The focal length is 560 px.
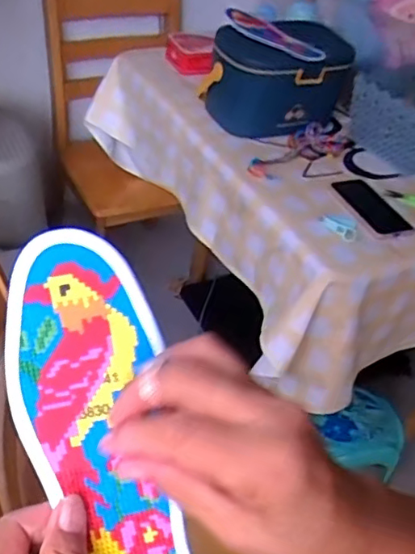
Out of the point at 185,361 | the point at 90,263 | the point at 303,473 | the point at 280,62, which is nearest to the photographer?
the point at 303,473

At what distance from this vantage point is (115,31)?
5.948 ft

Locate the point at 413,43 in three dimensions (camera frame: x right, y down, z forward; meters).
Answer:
(0.449, -0.509, 1.450)

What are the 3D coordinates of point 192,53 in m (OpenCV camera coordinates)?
(-0.049, -0.549, 1.526)

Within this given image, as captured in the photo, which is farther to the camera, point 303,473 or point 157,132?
point 157,132

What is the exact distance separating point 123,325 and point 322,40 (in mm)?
1207

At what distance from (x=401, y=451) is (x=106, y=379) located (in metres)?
1.45

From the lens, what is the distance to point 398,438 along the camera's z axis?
5.082 feet

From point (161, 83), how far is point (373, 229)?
0.65m

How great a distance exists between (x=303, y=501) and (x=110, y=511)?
0.312 feet

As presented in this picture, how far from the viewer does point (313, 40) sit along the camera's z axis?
4.317ft

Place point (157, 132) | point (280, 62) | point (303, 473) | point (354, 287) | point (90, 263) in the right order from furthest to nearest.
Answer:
1. point (157, 132)
2. point (280, 62)
3. point (354, 287)
4. point (90, 263)
5. point (303, 473)

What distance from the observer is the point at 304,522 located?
215mm

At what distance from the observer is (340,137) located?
135.9 centimetres

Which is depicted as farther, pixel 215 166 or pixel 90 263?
pixel 215 166

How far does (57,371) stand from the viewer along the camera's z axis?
26.2 centimetres

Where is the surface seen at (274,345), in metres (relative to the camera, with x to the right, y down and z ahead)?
(0.114, 0.125, 1.012)

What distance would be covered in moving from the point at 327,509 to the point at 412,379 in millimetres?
1953

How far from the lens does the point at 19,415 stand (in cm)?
25.3

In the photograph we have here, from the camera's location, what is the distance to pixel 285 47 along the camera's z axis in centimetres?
126.3

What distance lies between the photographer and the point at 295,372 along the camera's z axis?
1058mm

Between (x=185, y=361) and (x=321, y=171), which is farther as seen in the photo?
(x=321, y=171)

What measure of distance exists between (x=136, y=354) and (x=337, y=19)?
4.998ft
